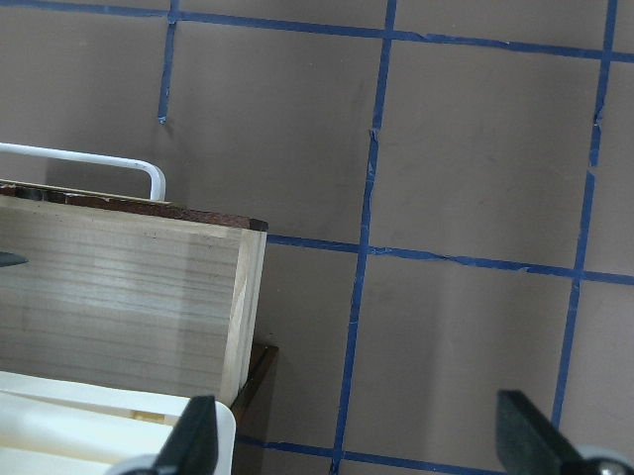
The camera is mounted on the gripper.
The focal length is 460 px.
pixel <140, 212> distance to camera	33.9 cm
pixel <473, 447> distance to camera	52.1 cm
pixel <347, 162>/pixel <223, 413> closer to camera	pixel <223, 413>
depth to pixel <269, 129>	51.8 cm
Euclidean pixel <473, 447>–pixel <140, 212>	44.1 cm
